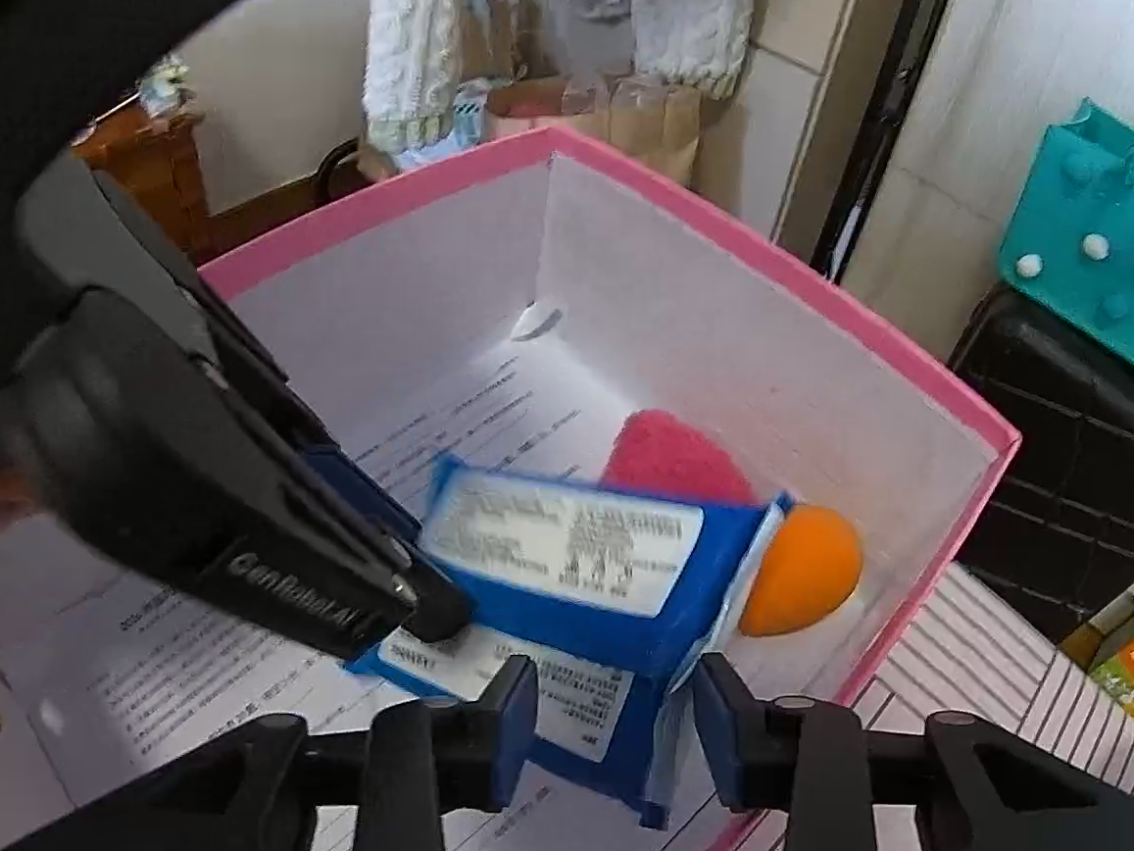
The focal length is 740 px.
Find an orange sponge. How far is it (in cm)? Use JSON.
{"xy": [813, 562], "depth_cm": 25.0}
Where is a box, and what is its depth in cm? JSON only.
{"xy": [486, 305], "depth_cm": 30.3}
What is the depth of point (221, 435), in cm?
10.1
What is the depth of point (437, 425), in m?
0.299
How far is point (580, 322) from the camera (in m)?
0.312
